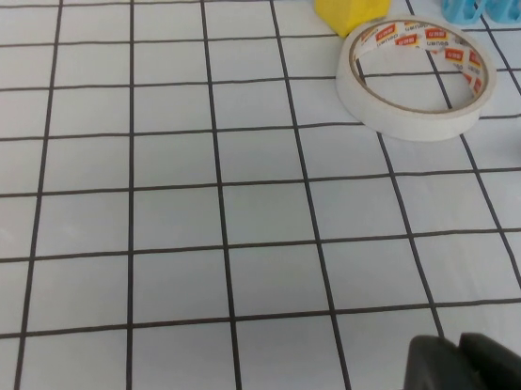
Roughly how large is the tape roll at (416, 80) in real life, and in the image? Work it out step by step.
Real span ≈ 9.3 cm
Edges: (339, 60), (490, 97)
Span in the image = √((490 − 339)² + (97 − 60)²) = 155 px
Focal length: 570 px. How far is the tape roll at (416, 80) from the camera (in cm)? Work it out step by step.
Distance = focal length × real span / span in the image = 570 × 9.3 / 155 = 34.2 cm
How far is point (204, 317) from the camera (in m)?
0.28
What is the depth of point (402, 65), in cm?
38.5
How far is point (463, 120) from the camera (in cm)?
34.0
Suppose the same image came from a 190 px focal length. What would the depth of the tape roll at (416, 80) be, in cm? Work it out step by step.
Distance = focal length × real span / span in the image = 190 × 9.3 / 155 = 11.4 cm
